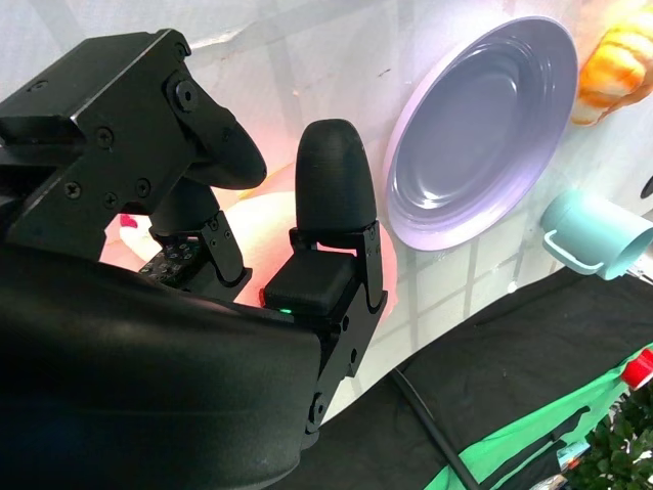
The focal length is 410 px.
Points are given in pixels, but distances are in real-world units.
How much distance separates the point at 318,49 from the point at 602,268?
390 mm

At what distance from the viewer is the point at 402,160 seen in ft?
1.042

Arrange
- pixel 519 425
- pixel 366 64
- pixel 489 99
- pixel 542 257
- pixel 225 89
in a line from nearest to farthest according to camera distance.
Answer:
pixel 225 89 → pixel 366 64 → pixel 489 99 → pixel 542 257 → pixel 519 425

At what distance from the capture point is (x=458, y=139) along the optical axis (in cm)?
33.8

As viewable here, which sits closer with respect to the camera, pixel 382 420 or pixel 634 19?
pixel 634 19

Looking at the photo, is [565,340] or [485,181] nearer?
[485,181]

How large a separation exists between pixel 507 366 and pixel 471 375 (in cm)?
8.3

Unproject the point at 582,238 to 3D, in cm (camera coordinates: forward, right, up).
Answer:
(44.9, 28.9, 0.7)

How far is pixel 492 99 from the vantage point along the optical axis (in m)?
0.328

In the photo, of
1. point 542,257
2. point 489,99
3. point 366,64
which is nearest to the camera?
point 366,64

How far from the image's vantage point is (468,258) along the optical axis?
0.468 meters

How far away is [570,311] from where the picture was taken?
92.4cm

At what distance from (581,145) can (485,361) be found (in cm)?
56.5

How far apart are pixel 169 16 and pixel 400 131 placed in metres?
0.161

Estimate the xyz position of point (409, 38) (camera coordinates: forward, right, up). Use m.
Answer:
(0.263, 0.055, 0.135)

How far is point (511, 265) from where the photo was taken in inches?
21.16

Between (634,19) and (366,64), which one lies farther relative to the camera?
(634,19)

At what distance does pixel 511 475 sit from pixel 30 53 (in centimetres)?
135.3

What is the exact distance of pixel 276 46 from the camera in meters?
0.222

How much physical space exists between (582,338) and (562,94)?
29.79 inches

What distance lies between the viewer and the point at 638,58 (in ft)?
1.079

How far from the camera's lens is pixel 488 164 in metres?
0.374

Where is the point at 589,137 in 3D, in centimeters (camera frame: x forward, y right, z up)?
(43.9, 29.0, 11.9)
